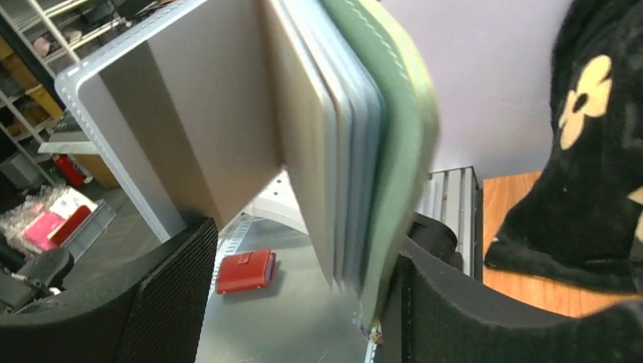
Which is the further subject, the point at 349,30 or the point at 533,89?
the point at 533,89

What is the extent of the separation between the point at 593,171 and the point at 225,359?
0.56 metres

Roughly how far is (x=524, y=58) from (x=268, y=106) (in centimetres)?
61.5

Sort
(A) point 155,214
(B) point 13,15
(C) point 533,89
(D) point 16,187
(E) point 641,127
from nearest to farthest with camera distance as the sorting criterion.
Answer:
(A) point 155,214 → (E) point 641,127 → (C) point 533,89 → (B) point 13,15 → (D) point 16,187

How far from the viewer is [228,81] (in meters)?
0.12

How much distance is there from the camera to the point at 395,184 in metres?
0.09

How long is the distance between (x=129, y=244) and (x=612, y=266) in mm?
3032

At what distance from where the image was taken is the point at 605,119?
46.8 cm

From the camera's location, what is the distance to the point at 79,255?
10.303 feet

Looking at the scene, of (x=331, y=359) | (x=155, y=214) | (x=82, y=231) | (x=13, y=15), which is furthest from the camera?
(x=13, y=15)

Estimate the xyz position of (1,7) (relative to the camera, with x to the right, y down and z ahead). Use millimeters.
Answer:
(-2759, -1501, 3552)

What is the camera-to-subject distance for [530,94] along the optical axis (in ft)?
2.19

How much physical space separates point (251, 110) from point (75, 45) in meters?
4.43

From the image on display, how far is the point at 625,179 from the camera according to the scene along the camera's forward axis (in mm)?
444

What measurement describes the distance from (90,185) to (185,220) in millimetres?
4644

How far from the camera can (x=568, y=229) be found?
20.10 inches

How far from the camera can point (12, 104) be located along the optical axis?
12.922 feet

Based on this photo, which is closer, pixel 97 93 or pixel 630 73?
pixel 97 93

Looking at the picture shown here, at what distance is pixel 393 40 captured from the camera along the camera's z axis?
0.249 feet

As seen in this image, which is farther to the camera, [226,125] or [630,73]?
[630,73]

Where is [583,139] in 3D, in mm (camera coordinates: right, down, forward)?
(299, -48, 492)

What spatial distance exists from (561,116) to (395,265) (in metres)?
0.55

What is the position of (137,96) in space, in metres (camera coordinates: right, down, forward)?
(-0.044, -0.020, 0.100)
